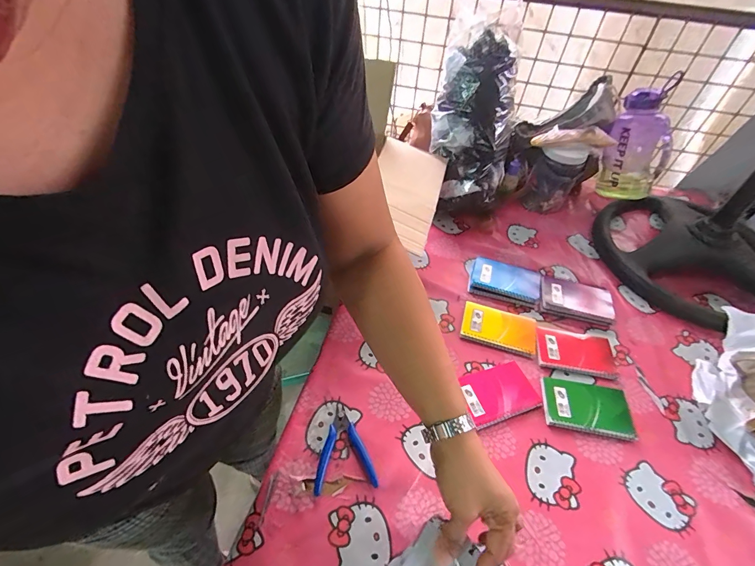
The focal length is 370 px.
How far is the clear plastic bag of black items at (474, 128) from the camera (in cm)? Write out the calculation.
Edge pixels: (488, 25), (476, 207)
Physical size ≈ 39.5 cm
Apparent size = √((488 − 476)² + (207 − 25)²) = 182 px
Depth = focal length × physical size / apparent size = 370 × 39.5 / 182 = 80.3 cm
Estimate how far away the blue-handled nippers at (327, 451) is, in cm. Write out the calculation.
Edge pixels: (339, 403), (316, 496)
Physical size ≈ 13.7 cm
Apparent size = √((339 − 316)² + (496 − 403)²) = 96 px
Depth = focal length × physical size / apparent size = 370 × 13.7 / 96 = 52.8 cm
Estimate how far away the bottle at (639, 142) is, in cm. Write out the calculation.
Edge pixels: (672, 75), (644, 197)
Physical size ≈ 30.4 cm
Apparent size = √((672 − 644)² + (197 − 75)²) = 125 px
Depth = focal length × physical size / apparent size = 370 × 30.4 / 125 = 90.0 cm
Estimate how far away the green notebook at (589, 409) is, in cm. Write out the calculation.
Edge pixels: (542, 400), (631, 417)
Physical size ≈ 14.4 cm
Apparent size = √((631 − 542)² + (417 − 400)²) = 91 px
Depth = focal length × physical size / apparent size = 370 × 14.4 / 91 = 58.5 cm
